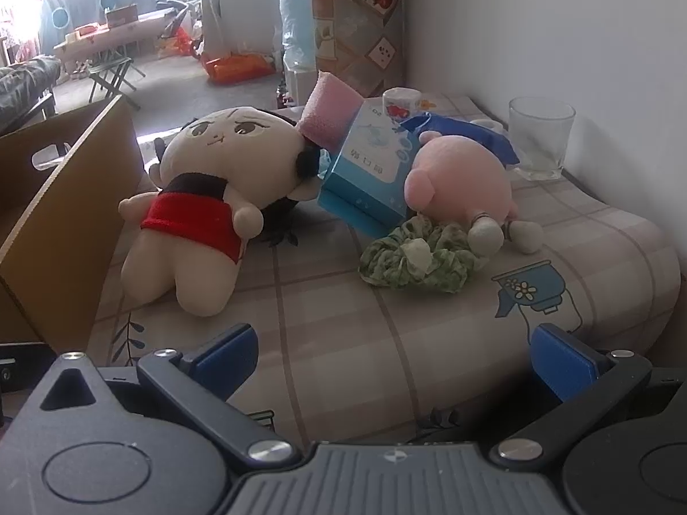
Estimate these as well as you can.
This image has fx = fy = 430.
Which way should the gripper drift, right or left, to bump into the plush doll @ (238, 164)?
left

Suppose the image is cut down the middle and the two halves trade places. Would the plush doll then sit in the left-hand half?
no

